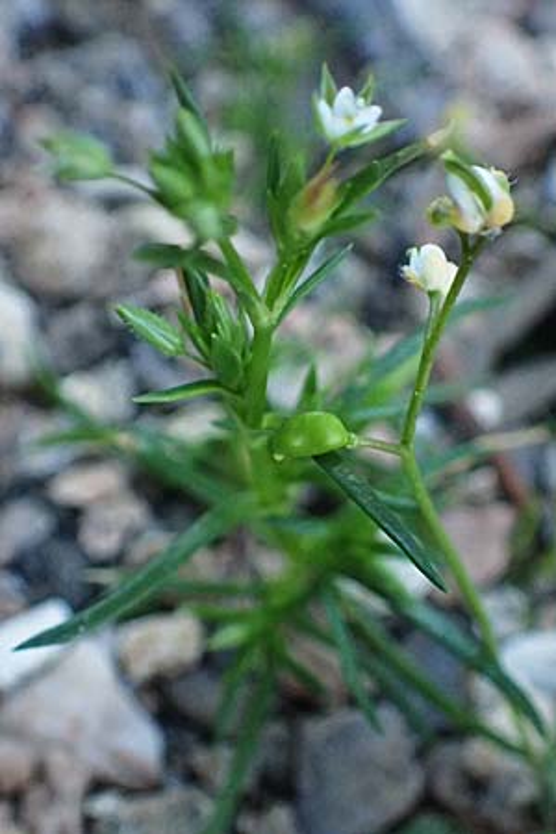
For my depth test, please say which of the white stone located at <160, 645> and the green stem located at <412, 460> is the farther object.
the white stone
